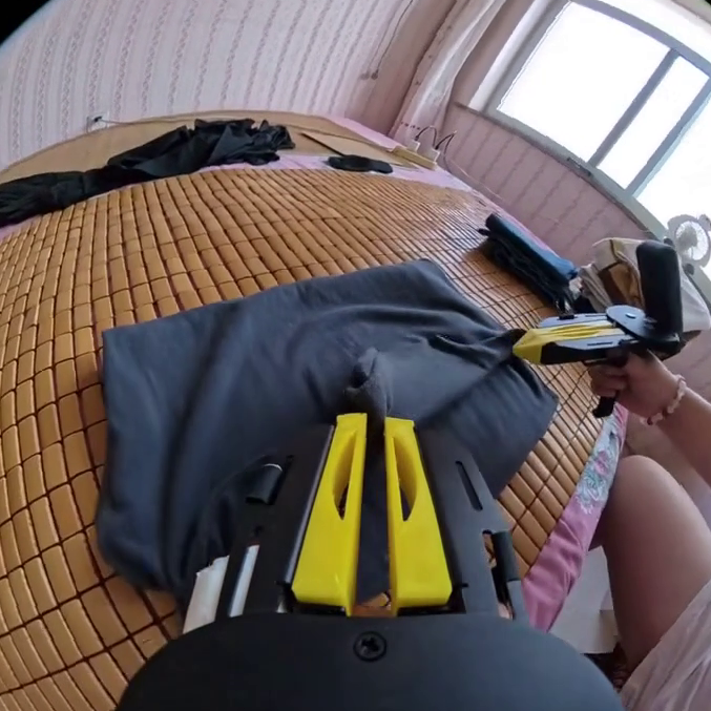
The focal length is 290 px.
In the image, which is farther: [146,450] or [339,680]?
[146,450]

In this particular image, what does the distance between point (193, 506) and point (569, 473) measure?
0.394 m

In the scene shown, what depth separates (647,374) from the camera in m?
0.201

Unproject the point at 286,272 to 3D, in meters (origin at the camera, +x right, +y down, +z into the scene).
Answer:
(-0.085, -0.104, 0.360)

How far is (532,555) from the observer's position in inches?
7.91

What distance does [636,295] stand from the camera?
18.79 inches

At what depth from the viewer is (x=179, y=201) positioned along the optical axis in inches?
16.75

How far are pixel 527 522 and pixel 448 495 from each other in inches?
9.24

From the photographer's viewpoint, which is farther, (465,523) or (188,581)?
(188,581)

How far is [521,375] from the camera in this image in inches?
13.95

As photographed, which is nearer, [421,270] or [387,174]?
[421,270]

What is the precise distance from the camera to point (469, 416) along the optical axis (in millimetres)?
286

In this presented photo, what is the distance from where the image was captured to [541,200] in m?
1.294

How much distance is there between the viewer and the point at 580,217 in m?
1.181

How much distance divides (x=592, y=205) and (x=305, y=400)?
172.5cm

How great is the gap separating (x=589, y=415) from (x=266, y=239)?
555 mm

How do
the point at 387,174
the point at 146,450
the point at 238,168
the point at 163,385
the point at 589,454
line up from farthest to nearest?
the point at 387,174 → the point at 238,168 → the point at 589,454 → the point at 163,385 → the point at 146,450

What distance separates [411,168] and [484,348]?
959 mm

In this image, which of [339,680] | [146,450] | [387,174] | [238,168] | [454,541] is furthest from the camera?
[387,174]

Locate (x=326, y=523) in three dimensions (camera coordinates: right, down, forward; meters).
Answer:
(-0.009, 0.044, 0.069)

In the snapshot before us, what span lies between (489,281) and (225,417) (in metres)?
0.517

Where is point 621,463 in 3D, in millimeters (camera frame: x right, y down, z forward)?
(465, 167, 360)

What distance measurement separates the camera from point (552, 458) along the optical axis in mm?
287
